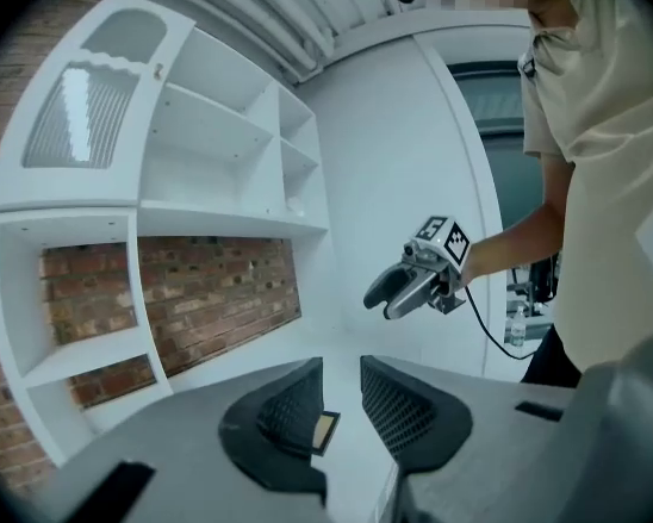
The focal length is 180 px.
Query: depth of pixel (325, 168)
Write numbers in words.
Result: One thousand one hundred seventy-eight millimetres
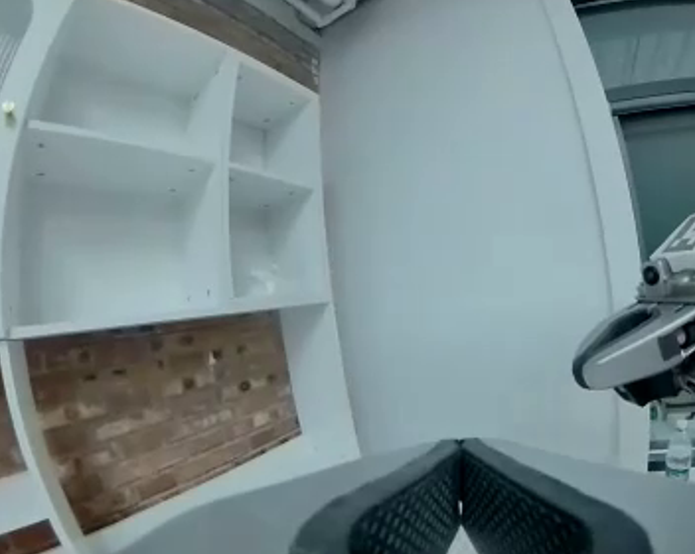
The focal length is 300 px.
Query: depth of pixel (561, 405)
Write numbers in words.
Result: Six hundred ninety-seven millimetres
